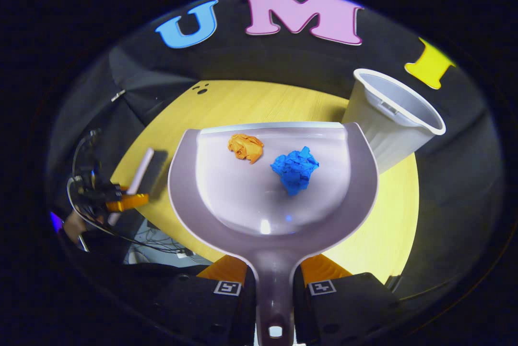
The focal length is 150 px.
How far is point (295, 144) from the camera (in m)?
0.167
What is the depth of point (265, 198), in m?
0.157
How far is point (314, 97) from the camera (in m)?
0.518
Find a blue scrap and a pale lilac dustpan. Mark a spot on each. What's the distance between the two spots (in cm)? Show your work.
Blue scrap: pixel (294, 166), depth ≈ 16.0 cm
Pale lilac dustpan: pixel (271, 227), depth ≈ 14.8 cm
Difference across the image ≈ 7.5 cm
Depth difference = 16.0 - 14.8 = 1.2 cm
Straight-line distance = √(difference across the image² + depth difference²) = √(7.5² + 1.2²) = 7.6 cm
